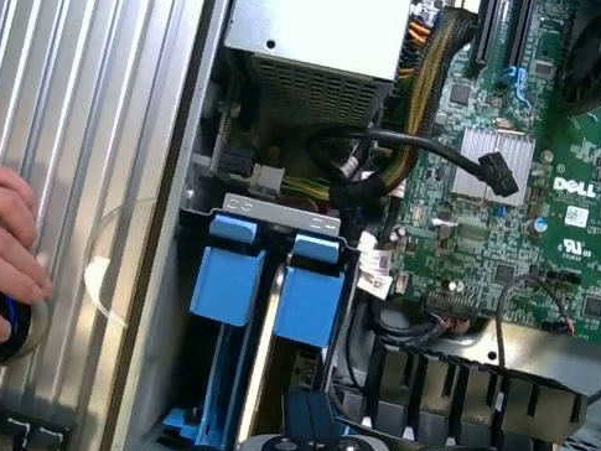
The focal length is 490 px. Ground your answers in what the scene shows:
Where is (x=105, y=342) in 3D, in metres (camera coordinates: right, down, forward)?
(-0.140, 0.085, 0.342)

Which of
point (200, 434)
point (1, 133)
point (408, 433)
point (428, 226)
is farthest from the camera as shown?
point (1, 133)

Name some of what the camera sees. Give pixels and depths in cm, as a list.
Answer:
- disk (310, 297): 18.3 cm
- look-alike blue-framed drive (227, 279): 18.2 cm

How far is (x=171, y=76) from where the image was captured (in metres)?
0.348

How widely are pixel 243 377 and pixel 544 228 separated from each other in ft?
0.715

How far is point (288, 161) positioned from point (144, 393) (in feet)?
0.568

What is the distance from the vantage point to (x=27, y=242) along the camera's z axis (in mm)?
317

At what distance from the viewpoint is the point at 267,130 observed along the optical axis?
262mm

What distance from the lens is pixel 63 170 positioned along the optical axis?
346 mm

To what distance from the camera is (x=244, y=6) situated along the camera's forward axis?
0.175 m

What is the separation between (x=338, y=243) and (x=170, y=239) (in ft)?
0.203

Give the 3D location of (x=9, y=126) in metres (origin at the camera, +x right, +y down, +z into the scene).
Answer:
(-0.218, -0.074, 0.348)

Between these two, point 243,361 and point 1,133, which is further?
point 1,133

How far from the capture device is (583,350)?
33.1 cm

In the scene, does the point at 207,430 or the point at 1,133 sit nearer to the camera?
the point at 207,430

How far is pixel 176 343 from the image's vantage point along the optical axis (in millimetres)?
228

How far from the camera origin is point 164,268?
0.554 ft

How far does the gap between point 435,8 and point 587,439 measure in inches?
11.72
